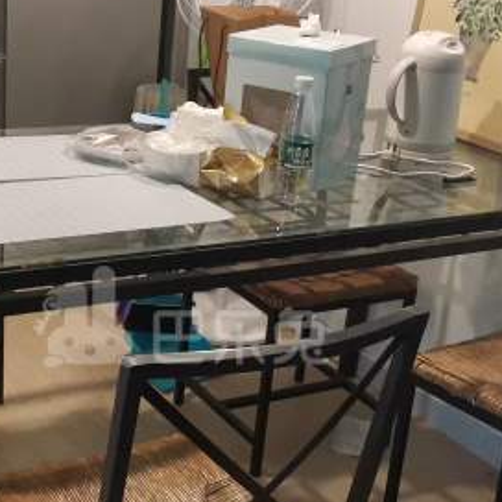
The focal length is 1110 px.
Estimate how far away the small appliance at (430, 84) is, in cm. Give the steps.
Endpoints: (431, 31), (415, 151)
True size ≈ 26.5 cm
Size in pixels = √((431 − 415)² + (151 − 31)²) = 121 px
Distance = focal length × true size / size in pixels = 1110 × 26.5 / 121 = 243.1 cm
